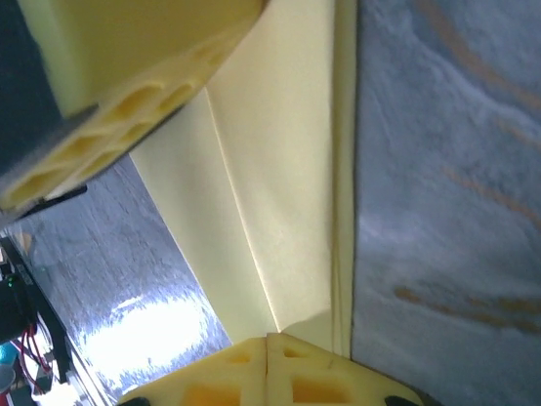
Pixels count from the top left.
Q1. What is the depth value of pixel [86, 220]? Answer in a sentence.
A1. The range from the camera to pixel [86, 220] is 0.190 meters.

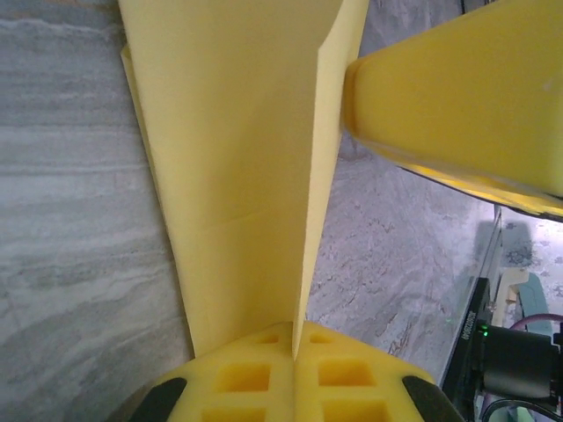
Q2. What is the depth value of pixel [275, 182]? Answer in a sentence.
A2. The range from the camera to pixel [275, 182] is 0.079 meters.

